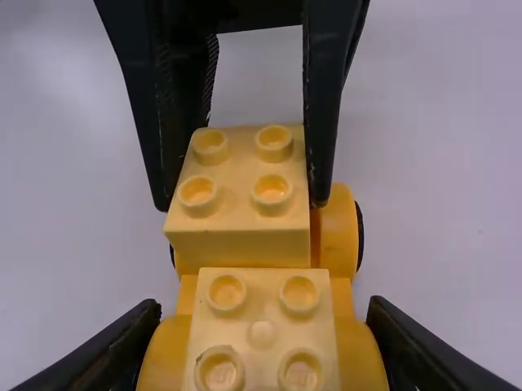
Estimate the brick's real width, not how big it looks in the image. Tell me briefly.
Something like 3.2 centimeters.
Depth estimate for the brick, please. Tell me briefly.
Close to 7.2 centimeters.
